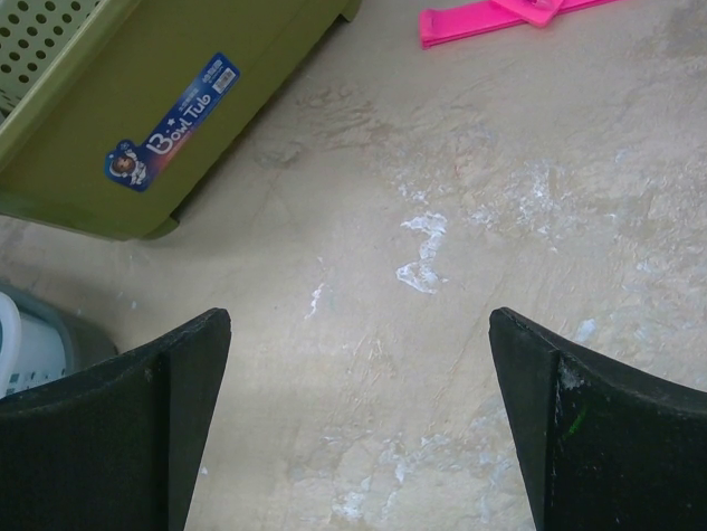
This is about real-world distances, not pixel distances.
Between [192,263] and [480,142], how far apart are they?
10.33 inches

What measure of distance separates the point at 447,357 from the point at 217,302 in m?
0.198

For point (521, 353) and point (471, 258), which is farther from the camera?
point (471, 258)

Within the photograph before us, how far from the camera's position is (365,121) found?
35.8cm

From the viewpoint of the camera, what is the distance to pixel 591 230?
0.277 m

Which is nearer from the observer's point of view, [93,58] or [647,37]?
[93,58]

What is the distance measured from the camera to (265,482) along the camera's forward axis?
32.2 cm

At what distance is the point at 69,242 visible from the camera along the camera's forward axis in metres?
0.460

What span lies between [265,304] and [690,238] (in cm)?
29.5

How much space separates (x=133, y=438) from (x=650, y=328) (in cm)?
27.6

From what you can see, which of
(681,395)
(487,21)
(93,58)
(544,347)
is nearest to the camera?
(681,395)

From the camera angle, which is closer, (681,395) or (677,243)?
(681,395)

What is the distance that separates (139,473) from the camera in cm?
9.0

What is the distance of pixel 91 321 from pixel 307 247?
0.238m

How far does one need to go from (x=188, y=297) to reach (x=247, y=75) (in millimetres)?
191

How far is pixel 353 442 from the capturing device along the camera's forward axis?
11.98 inches

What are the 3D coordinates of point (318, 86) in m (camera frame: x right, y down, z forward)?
(-0.030, -0.156, 0.384)

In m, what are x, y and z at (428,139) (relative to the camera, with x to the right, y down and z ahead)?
(0.057, -0.096, 0.334)

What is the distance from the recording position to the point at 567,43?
0.310 m

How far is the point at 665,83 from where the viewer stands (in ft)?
0.919

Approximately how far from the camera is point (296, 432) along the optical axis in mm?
322

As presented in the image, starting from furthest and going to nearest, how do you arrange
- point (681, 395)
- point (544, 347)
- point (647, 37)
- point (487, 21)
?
point (487, 21) → point (647, 37) → point (544, 347) → point (681, 395)

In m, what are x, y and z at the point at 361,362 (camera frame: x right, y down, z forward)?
(0.006, 0.070, 0.315)
